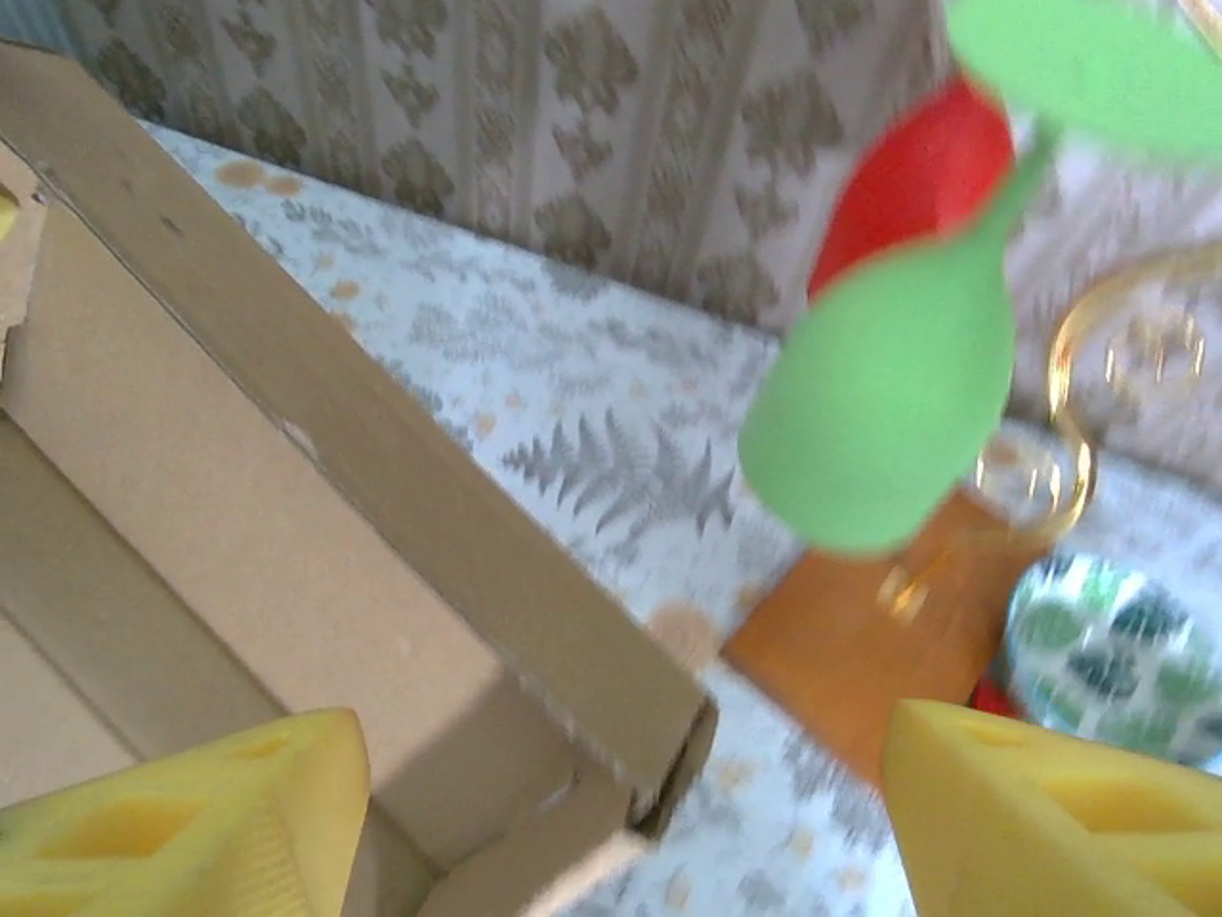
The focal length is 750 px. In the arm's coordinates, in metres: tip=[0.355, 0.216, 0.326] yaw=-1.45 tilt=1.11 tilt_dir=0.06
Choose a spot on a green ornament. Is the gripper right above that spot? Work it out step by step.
Green ornament: at (888, 411)
Going straight down, the gripper lands at: (566, 895)
Gap right in the picture ≈ 0.094 m
Gap up in the picture ≈ 0.125 m
Picture right, in the arm's axes = (cos(yaw), sin(yaw)) = (cos(-1.45), sin(-1.45)) = (0.121, -0.993)
Picture up, in the arm's axes = (-sin(yaw), cos(yaw)) = (0.993, 0.121)
Move = gap right · picture right + gap up · picture up = 0.094 · (0.121, -0.993) + 0.125 · (0.993, 0.121) = (0.135, -0.078) m
Target = tip + move = (0.355, 0.216) + (0.135, -0.078) = (0.490, 0.138) m
Distance to move = √(0.135² + (-0.078)²) = 0.156 m
Lined up (within 0.02 m)? 0.156 ≥ 0.02, so no
